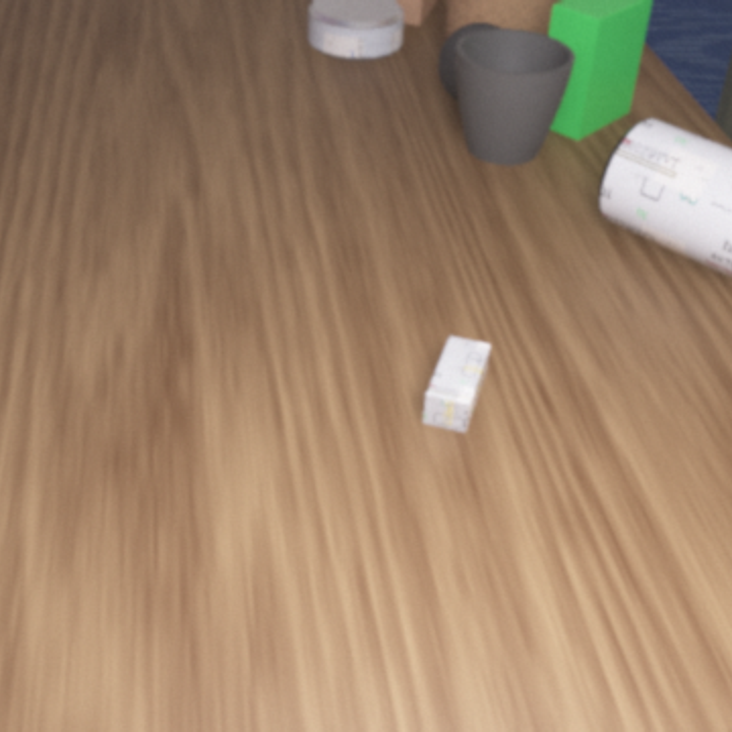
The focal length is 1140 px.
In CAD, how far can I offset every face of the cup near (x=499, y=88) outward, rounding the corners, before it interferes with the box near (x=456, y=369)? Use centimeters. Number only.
25
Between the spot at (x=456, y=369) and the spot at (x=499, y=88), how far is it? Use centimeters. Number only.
28
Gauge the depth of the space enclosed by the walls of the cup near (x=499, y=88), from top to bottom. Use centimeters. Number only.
7
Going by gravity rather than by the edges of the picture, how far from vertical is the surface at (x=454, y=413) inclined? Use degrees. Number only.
0
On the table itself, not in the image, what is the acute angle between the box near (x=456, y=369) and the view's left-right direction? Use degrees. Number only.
74
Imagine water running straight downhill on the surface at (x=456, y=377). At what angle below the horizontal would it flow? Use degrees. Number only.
0
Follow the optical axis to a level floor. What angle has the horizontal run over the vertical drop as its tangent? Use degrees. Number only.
53
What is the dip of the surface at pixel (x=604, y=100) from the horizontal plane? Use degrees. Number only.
90
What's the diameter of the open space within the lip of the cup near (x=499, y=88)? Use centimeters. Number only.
8
